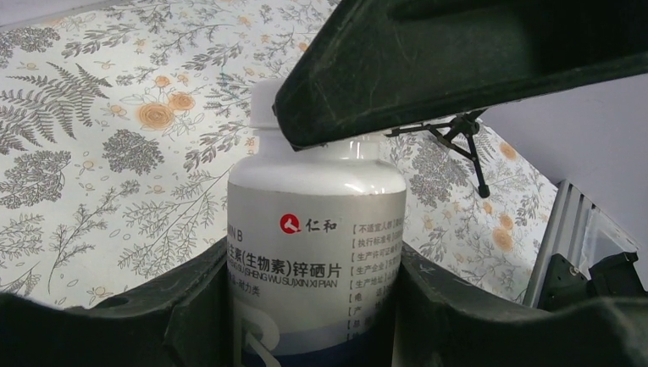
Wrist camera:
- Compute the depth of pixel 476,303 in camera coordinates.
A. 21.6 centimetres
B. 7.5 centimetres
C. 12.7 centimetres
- B. 7.5 centimetres
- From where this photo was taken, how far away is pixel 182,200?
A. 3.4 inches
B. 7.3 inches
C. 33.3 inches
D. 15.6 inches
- D. 15.6 inches
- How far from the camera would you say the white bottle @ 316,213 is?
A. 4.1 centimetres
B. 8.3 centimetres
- B. 8.3 centimetres
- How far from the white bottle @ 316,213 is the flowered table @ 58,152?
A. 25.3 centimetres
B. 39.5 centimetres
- B. 39.5 centimetres
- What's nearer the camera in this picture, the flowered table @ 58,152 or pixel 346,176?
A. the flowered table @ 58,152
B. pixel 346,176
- B. pixel 346,176
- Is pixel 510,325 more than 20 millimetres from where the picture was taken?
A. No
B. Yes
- B. Yes
